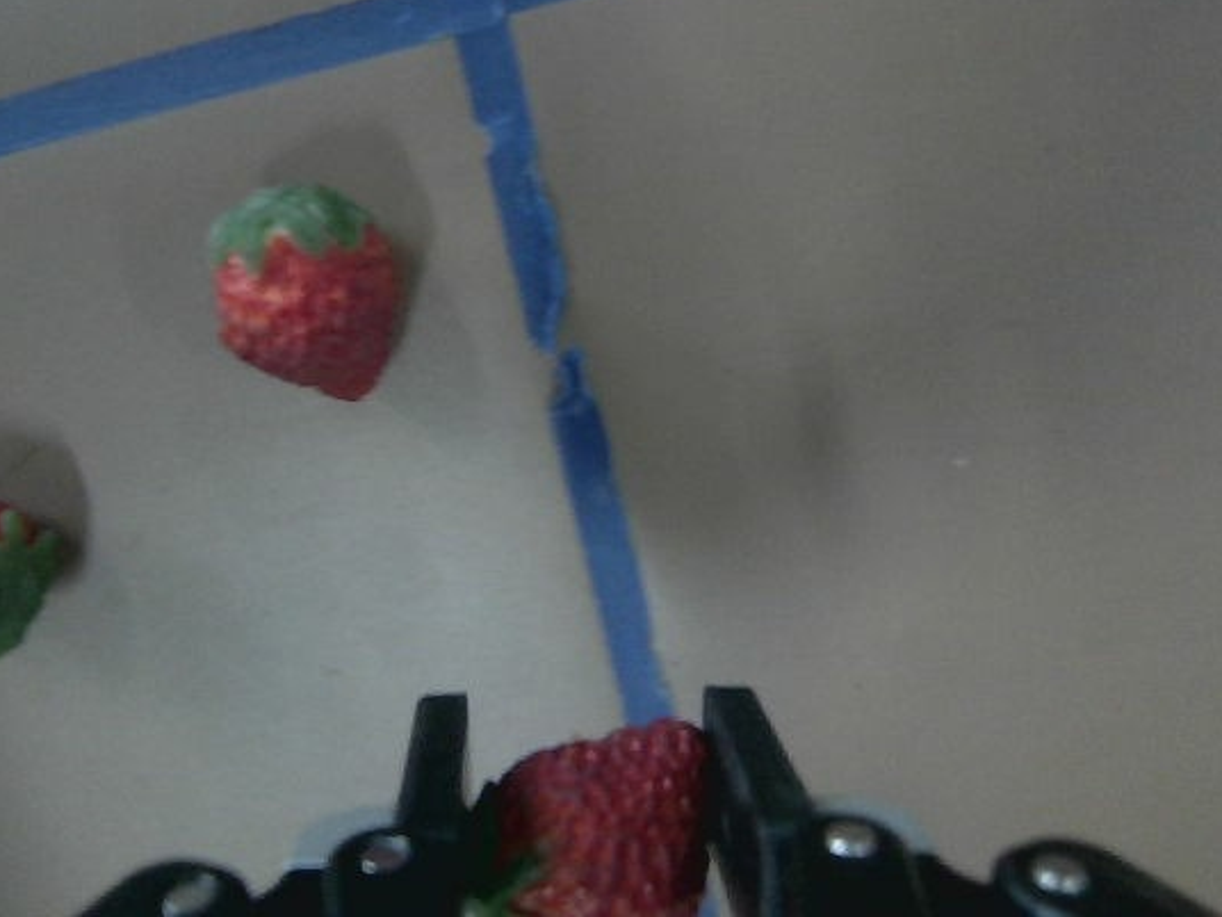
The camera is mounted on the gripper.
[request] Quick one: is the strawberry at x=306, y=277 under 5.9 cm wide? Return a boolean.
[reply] True
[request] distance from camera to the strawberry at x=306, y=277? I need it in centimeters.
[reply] 17.0 cm
